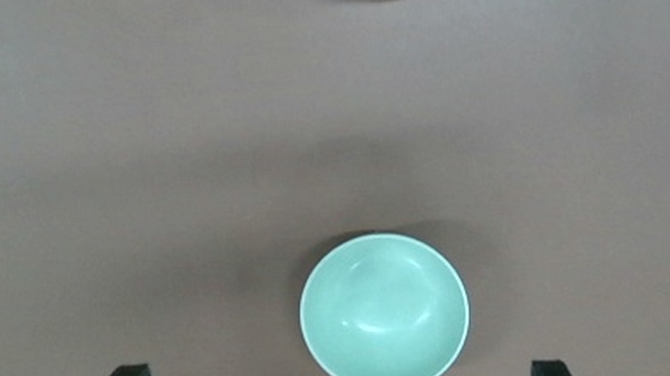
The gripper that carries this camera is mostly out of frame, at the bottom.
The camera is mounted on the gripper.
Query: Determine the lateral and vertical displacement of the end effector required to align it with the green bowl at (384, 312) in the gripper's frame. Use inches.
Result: Move 0.5 in right and 5.5 in down.
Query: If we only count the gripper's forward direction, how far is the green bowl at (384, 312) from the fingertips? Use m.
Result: 0.390 m more.
